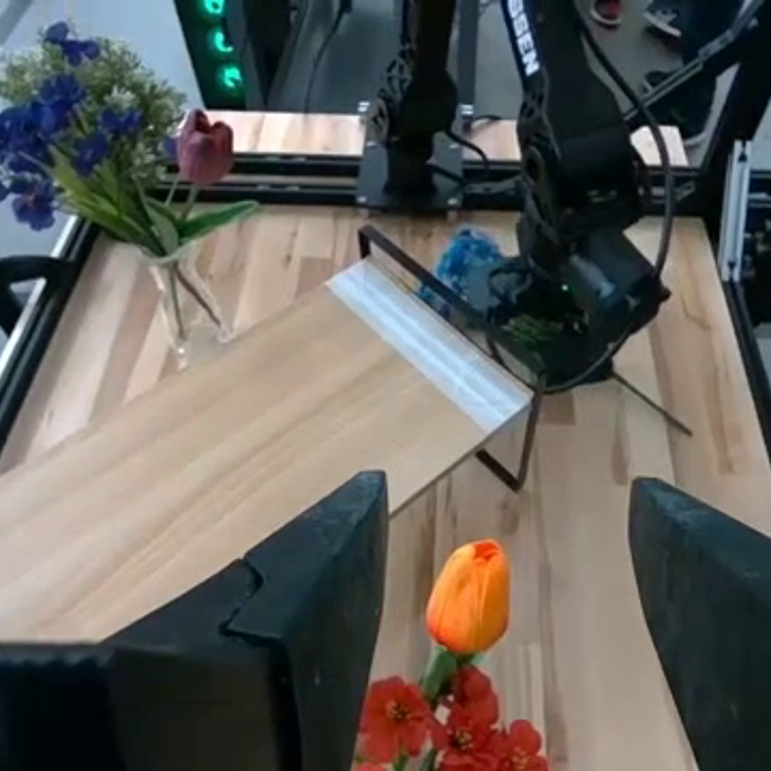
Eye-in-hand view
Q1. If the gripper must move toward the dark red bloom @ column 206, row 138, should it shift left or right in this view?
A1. left

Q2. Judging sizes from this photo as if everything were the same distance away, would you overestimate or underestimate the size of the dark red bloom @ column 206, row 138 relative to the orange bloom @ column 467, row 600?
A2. underestimate

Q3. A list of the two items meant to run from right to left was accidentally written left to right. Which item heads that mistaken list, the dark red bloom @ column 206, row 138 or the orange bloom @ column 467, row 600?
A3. the dark red bloom

